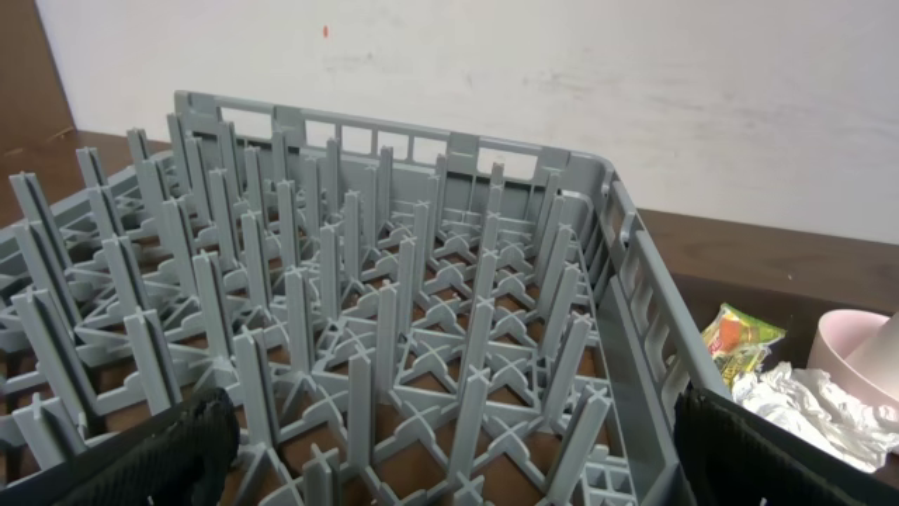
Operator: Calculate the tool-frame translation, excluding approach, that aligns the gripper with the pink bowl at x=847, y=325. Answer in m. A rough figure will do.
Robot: 0.32 m to the right and 0.14 m down.
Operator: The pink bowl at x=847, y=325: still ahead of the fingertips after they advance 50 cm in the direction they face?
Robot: No.
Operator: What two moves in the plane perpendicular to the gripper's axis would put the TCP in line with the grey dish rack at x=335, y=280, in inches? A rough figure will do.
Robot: 3 in to the left and 3 in down.
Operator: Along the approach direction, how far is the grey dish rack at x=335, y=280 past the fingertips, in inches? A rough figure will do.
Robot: 8 in.
